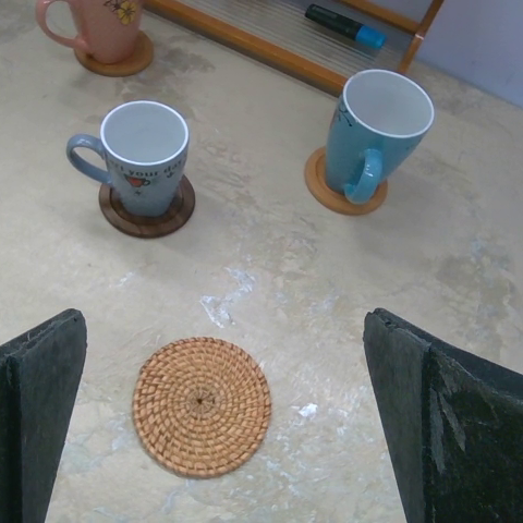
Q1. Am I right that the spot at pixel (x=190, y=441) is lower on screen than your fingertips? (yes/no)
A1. Yes.

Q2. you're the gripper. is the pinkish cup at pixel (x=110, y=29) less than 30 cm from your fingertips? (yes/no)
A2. No

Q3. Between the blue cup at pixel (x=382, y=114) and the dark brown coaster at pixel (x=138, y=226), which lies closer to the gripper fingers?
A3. When the blue cup at pixel (x=382, y=114) and the dark brown coaster at pixel (x=138, y=226) are compared by distance to the fingertips, the closer is the dark brown coaster.

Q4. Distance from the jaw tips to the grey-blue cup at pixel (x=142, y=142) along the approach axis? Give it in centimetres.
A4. For the fingertips to be even with the grey-blue cup at pixel (x=142, y=142), the arm must advance 25.0 cm.

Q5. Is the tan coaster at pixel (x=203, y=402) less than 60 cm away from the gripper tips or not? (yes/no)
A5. Yes

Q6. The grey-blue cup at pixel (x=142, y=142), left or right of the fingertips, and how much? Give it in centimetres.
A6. The side offset from the fingertips to the grey-blue cup at pixel (x=142, y=142) works out to 7.2 cm to the left.

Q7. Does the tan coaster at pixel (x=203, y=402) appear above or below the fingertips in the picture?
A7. In the picture, the tan coaster at pixel (x=203, y=402) is below the fingertips.

